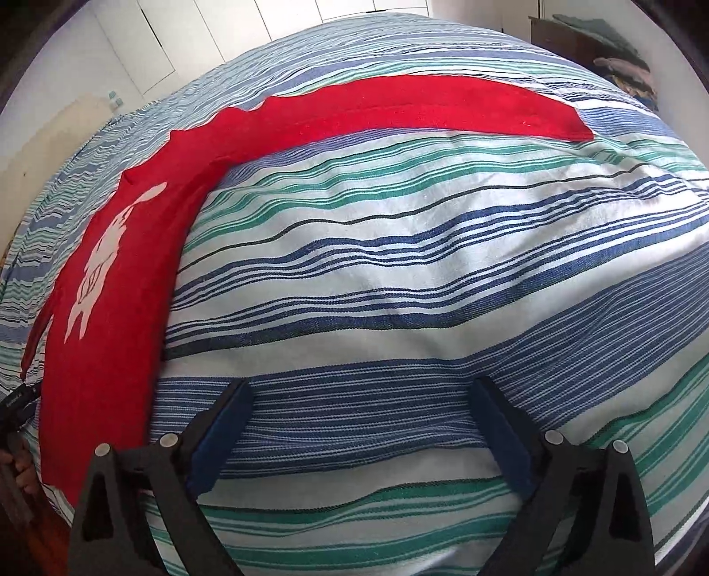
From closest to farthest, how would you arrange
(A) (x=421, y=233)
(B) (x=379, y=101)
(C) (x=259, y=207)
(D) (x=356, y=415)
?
(D) (x=356, y=415) → (A) (x=421, y=233) → (C) (x=259, y=207) → (B) (x=379, y=101)

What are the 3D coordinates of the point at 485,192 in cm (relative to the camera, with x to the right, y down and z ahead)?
(6.4, -5.8, 11.9)

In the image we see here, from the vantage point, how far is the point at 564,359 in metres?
0.082

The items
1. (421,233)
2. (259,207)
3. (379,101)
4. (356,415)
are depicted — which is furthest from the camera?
(379,101)

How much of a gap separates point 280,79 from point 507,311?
1.504ft

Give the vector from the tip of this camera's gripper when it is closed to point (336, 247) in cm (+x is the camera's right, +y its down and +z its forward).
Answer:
(-1.2, -6.5, 0.0)

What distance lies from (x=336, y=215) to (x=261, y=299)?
5.9 centimetres

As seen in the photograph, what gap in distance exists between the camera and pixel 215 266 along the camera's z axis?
0.141 meters

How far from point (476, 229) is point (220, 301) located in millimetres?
131

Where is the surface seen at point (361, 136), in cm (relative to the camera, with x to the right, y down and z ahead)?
(0.2, -12.2, 17.1)

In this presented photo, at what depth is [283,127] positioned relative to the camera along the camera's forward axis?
0.198 meters

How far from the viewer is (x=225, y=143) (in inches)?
8.71

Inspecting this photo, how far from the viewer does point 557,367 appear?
0.082 meters

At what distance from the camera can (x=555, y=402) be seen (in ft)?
0.250

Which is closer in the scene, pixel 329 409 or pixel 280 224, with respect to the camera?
pixel 329 409

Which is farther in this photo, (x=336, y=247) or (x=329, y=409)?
(x=336, y=247)

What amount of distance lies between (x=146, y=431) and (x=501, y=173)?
24.4cm

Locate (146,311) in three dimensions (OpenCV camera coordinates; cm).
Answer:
(-13.9, 0.4, 13.9)

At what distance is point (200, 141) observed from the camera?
0.826 feet

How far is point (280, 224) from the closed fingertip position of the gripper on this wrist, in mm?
95

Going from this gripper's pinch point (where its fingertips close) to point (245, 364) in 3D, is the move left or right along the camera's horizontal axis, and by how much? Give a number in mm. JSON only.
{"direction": "left", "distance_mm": 53}

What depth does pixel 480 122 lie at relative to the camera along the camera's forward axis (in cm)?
15.4

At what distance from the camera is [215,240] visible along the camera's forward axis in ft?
0.496

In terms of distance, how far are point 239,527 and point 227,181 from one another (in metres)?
0.234

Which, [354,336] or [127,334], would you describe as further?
[127,334]

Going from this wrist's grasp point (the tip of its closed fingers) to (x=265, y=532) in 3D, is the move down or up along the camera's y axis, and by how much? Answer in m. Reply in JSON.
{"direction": "down", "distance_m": 0.049}
